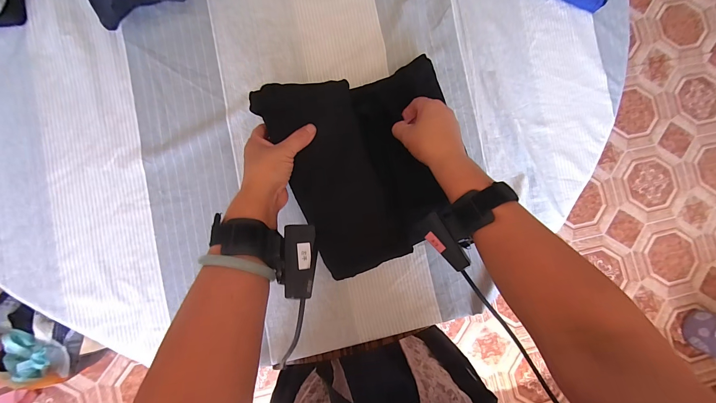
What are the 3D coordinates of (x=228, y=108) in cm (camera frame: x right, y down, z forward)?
(-17.5, -12.5, 41.6)

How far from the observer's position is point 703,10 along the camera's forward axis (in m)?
1.448

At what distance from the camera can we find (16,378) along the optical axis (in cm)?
78.8

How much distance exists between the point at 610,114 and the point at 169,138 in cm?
64.9

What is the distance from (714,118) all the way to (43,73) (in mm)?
2303

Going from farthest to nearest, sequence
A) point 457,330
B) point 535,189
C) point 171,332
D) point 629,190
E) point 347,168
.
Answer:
1. point 629,190
2. point 457,330
3. point 535,189
4. point 347,168
5. point 171,332

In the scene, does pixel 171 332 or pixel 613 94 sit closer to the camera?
pixel 171 332

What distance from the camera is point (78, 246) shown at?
389mm

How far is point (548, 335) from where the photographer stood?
0.246 m

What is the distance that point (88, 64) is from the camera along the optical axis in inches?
15.88

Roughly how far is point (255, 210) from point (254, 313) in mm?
95

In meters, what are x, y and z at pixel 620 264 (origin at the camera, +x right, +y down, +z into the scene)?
(1.055, 0.252, 1.236)

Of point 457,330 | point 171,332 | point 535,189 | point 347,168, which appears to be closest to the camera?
point 171,332

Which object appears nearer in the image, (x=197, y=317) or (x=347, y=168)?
(x=197, y=317)

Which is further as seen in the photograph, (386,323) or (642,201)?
(642,201)

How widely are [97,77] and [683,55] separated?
2163mm

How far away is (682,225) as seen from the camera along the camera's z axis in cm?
133.9

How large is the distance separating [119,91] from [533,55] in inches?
23.30

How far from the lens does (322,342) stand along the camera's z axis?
41.0 centimetres

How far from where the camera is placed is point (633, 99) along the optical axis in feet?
4.439

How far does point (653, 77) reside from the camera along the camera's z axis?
137.5cm

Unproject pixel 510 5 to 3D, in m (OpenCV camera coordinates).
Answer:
(0.235, -0.302, 0.475)

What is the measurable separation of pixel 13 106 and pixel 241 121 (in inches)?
11.00
